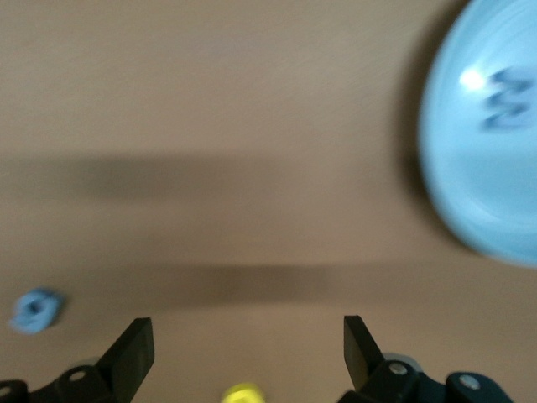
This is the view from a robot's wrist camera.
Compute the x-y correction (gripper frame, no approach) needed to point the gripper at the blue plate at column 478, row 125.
The in-plane displacement from the gripper axis to the blue plate at column 478, row 125 amounts to 14.6 cm to the right and 10.4 cm up.

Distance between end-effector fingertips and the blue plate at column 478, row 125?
The blue plate at column 478, row 125 sits 18.7 cm from the gripper's fingertips.

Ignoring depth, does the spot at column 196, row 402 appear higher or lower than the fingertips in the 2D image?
The spot at column 196, row 402 is lower in the 2D image.

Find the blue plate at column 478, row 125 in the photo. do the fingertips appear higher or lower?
The fingertips are lower in the photo.

